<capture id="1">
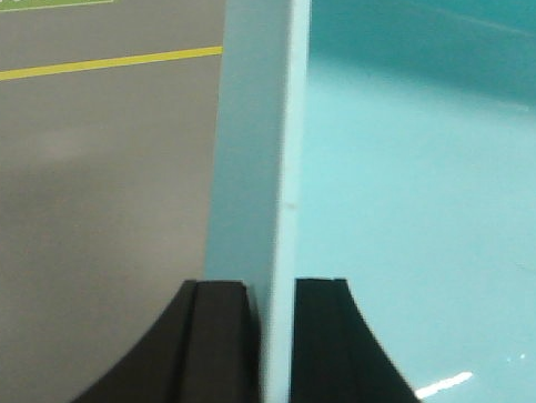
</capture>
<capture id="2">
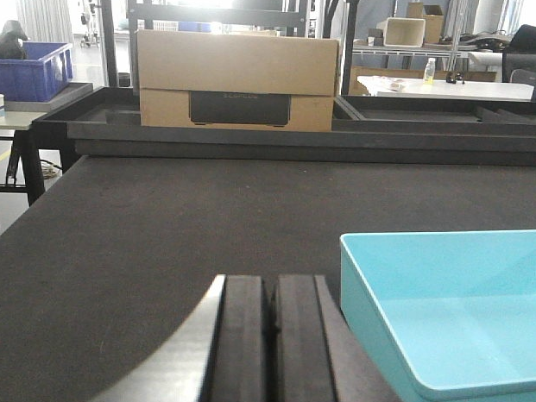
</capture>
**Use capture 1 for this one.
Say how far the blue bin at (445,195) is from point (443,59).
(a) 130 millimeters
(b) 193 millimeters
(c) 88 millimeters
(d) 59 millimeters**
d

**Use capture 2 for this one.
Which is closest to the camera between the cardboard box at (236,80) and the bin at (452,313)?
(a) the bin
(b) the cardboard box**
a

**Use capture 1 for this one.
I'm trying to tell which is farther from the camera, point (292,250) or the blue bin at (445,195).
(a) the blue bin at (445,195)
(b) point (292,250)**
a

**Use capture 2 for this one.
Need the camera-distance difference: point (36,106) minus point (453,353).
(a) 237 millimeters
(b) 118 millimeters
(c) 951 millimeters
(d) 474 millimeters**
c

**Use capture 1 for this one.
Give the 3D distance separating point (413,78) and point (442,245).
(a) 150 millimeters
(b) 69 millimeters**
b

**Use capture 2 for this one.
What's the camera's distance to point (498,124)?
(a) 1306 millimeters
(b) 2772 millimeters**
a

